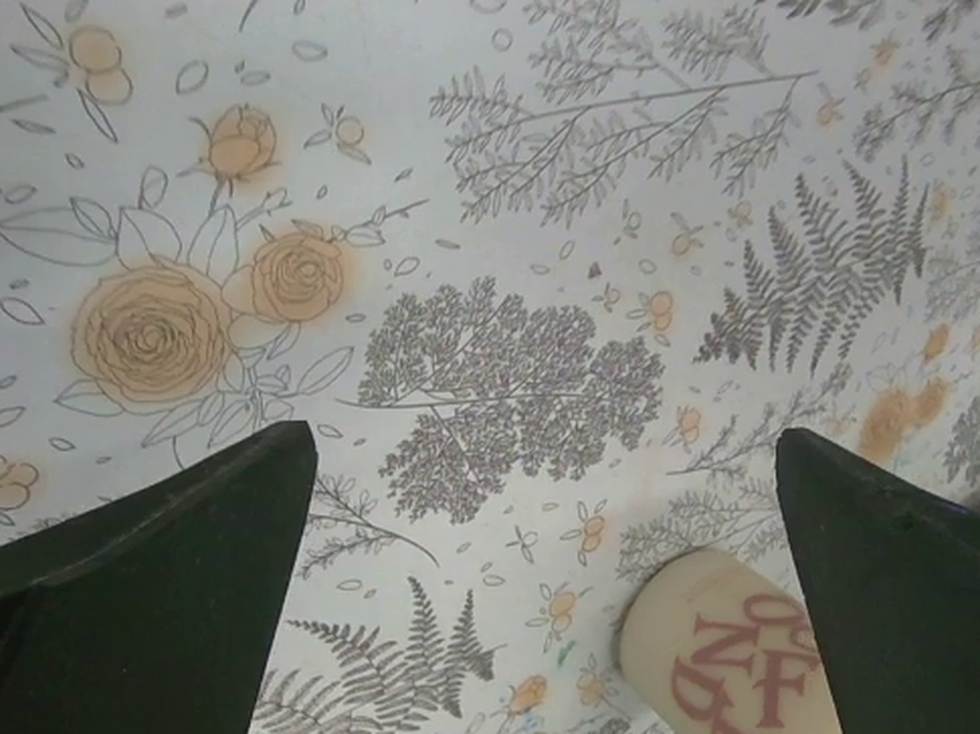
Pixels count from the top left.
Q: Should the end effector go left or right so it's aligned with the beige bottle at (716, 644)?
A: Right
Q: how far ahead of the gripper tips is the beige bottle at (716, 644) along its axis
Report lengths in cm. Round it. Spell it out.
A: Three centimetres
